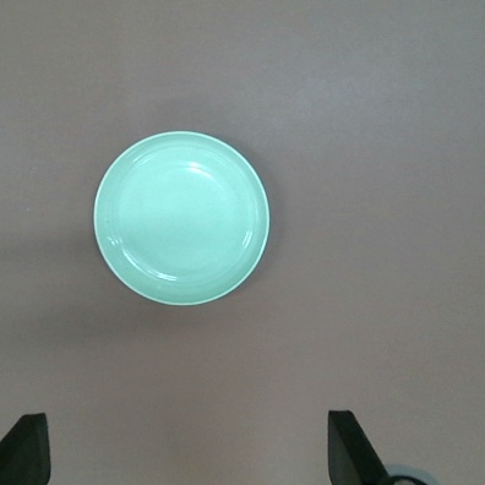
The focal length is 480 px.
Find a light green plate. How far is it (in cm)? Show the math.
Position in the image: (181, 217)
Opposite edges: (93, 218), (270, 218)
Size in the image = 270 - 93 = 177 px
Actual size ≈ 20.0 cm
Distance from the camera = focal length · actual size / size in the image = 480 · 20.0 / 177 = 54.2 cm
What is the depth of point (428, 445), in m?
0.61
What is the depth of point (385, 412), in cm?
60.3
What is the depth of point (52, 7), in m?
0.52
